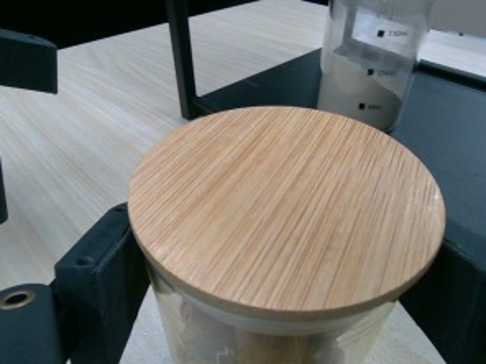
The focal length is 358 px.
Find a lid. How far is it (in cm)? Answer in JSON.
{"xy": [286, 207], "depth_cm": 7.0}
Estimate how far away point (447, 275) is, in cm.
7.3
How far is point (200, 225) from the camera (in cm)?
6.7
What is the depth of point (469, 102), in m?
0.30
